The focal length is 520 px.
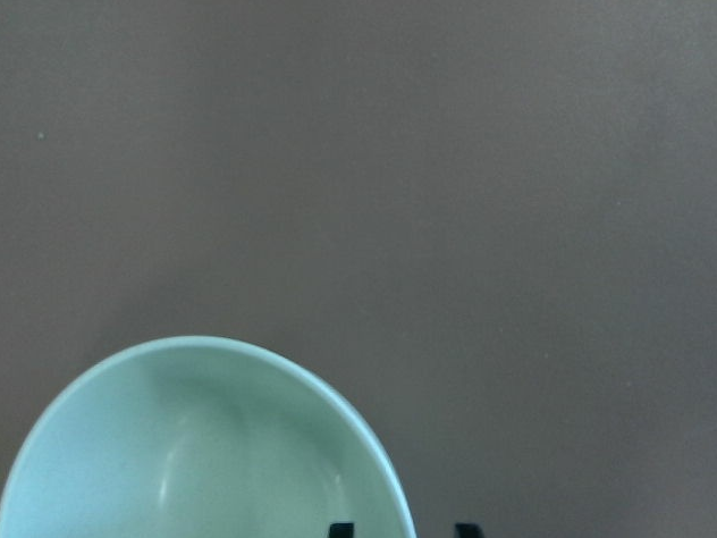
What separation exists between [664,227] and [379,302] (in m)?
0.106

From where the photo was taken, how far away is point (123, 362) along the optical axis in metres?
0.168

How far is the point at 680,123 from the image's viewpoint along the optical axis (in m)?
0.188

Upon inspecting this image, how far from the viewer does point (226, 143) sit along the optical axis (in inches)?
8.94

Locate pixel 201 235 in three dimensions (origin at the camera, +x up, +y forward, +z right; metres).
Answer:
(0.014, 0.225, -0.067)

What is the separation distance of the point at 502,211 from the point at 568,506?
107 mm

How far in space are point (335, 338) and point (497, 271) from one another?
0.221 ft

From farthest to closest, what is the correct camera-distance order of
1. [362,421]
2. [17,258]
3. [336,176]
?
[17,258], [336,176], [362,421]

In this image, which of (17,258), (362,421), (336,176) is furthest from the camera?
(17,258)

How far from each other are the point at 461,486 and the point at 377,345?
0.191ft

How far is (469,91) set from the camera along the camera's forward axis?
206 millimetres

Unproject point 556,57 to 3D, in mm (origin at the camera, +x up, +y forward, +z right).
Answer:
(81, 201, 76)

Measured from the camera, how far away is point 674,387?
179 mm

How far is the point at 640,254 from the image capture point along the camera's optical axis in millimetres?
186

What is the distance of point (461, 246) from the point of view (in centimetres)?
20.0

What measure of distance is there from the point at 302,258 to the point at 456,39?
0.353ft

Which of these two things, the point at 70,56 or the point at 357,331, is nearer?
the point at 357,331

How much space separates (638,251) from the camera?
0.611 feet

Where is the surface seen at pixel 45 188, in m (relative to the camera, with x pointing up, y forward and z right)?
(0.038, 0.246, -0.147)

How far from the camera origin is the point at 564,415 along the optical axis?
185 millimetres

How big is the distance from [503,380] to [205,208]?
0.140 meters

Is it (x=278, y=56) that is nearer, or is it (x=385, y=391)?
(x=385, y=391)

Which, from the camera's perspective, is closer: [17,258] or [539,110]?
[539,110]
